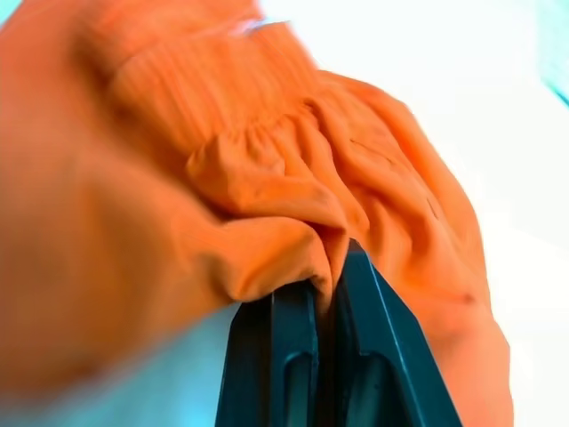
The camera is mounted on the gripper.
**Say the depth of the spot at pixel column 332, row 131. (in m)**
0.112 metres.

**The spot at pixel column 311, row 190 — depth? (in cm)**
7.8 centimetres.

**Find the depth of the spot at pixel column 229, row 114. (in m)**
0.088 metres.

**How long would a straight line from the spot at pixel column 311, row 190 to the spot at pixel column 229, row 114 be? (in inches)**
1.2 inches.

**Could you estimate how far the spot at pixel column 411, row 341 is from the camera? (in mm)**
62 millimetres.

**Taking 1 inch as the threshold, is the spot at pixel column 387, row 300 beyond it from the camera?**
Yes.

